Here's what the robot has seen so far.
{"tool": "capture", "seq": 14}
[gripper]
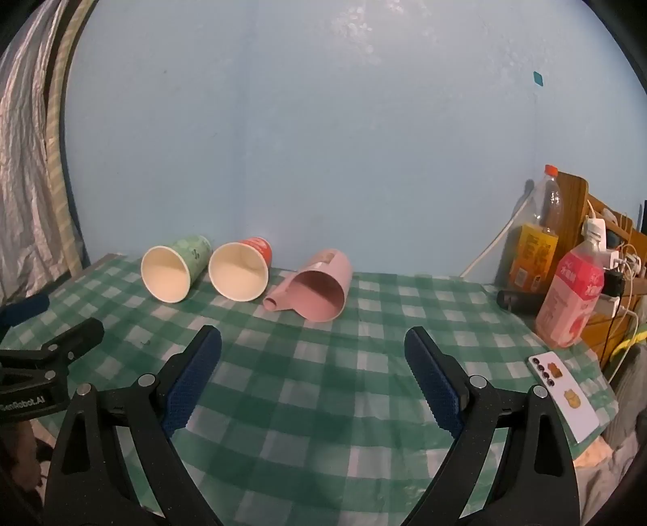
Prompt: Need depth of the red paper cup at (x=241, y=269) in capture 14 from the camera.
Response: 15.9 in

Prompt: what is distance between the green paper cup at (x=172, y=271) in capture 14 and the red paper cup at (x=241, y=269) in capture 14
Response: 4.7 in

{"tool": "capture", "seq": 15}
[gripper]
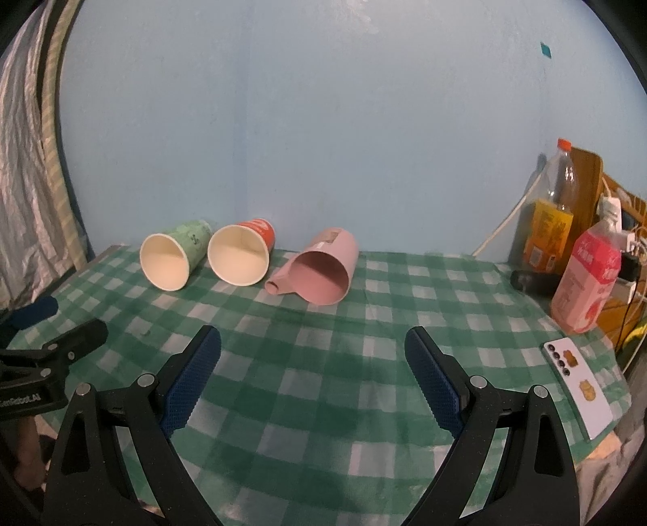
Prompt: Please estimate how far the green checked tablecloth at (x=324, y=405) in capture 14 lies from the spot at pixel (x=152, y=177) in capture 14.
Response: 18.8 in

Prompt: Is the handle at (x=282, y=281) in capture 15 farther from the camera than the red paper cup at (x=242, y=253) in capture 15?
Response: No

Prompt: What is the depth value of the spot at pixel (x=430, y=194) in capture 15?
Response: 14.2 in

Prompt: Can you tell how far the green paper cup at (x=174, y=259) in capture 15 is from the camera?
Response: 14.2 in

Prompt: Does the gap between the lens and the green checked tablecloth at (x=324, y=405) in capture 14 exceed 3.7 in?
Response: Yes

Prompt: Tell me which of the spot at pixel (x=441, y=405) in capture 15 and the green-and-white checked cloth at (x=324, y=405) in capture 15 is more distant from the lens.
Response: The green-and-white checked cloth at (x=324, y=405) in capture 15

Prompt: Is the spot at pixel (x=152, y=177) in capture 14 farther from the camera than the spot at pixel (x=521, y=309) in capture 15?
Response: Yes

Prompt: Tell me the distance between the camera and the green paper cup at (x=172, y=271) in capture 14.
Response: 14.4 in

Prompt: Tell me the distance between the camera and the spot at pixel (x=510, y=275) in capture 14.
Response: 15.2 in

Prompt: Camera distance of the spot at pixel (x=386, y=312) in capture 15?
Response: 11.3 in

